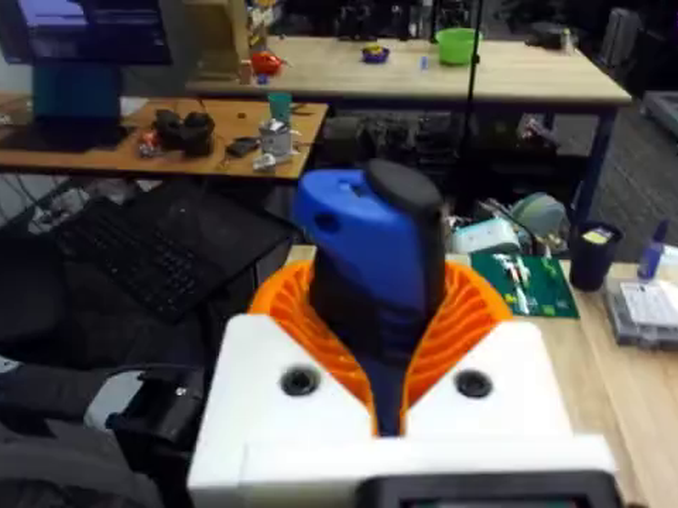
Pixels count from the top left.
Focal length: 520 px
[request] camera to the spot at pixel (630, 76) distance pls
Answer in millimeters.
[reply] It's roughly 4626 mm from the lens.
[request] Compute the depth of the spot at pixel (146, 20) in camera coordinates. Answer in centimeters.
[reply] Roughly 173.5 cm.
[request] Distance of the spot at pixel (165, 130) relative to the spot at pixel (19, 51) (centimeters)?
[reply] It's about 64.9 cm.
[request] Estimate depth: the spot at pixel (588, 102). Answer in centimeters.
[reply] Depth: 213.4 cm.
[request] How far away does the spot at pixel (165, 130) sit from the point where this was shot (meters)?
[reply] The camera is 1.649 m from the spot at pixel (165, 130).
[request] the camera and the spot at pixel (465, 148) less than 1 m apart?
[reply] no
